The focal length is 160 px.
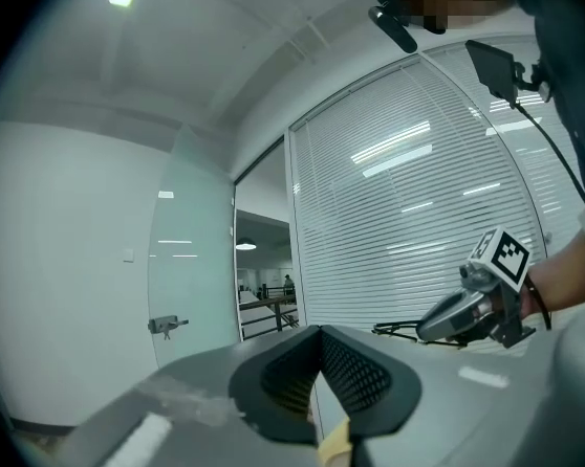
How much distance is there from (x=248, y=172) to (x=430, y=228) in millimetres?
1620

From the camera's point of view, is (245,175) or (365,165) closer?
(365,165)

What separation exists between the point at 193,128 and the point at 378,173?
2278 mm

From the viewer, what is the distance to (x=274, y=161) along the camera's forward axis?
101.79 inches

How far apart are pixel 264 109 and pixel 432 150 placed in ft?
5.84

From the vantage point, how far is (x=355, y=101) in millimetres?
794

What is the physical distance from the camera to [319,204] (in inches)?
34.22

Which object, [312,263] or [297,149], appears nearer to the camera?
[312,263]

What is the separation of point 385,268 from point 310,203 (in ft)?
1.76

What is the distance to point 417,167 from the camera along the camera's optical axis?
531 mm

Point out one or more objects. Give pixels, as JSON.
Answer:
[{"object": "glasses", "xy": [395, 329]}]

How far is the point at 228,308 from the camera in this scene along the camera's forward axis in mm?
1271

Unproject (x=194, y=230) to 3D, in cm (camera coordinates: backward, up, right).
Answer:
(-105.6, 2.5, -69.7)

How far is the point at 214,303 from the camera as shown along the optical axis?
3.658 ft

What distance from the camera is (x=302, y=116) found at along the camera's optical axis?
1074mm

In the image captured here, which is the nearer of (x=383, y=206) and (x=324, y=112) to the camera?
(x=383, y=206)

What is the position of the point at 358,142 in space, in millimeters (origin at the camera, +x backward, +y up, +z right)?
(-755, 501, 343)

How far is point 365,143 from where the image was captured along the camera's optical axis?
2.380ft
